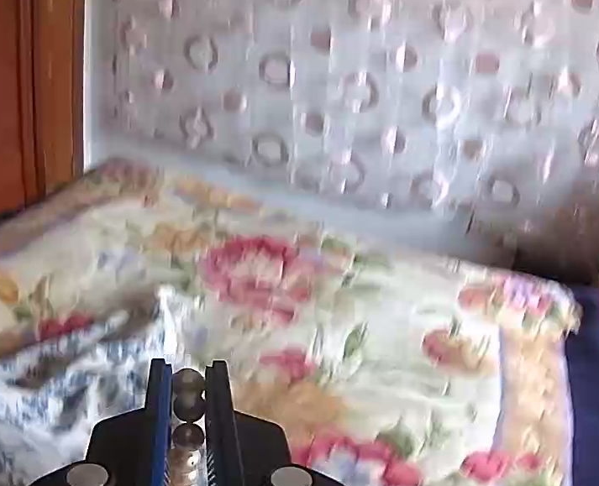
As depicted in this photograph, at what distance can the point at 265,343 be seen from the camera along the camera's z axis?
927 millimetres

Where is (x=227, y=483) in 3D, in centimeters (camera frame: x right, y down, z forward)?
(-1.1, 4.0, 7.9)

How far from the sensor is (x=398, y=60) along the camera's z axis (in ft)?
5.904

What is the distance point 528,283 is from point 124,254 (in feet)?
3.291

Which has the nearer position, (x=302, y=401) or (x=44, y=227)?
(x=302, y=401)

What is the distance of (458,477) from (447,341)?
0.352 m

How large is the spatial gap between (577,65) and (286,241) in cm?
127.9

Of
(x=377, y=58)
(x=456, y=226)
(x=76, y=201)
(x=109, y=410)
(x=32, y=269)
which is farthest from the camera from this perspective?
(x=456, y=226)

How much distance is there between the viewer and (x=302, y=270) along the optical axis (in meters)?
1.172

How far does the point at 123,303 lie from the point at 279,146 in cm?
124.1

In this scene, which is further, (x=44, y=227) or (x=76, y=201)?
(x=76, y=201)

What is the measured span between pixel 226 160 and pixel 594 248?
157.2 cm

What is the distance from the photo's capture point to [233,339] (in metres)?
0.921

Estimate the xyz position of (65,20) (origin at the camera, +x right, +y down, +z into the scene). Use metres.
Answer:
(-0.941, -0.955, 1.875)

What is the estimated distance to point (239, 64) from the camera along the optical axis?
76.71 inches

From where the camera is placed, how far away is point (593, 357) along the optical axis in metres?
1.022

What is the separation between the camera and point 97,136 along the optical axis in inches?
88.30

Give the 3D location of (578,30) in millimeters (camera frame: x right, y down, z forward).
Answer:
(1038, -736, 1550)

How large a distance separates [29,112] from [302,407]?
3.257 ft

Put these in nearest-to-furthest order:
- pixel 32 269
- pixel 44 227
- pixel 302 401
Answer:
pixel 302 401, pixel 32 269, pixel 44 227

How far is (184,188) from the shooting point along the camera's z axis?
1374 millimetres

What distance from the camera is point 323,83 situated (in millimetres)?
1902

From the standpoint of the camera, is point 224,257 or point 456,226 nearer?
point 224,257
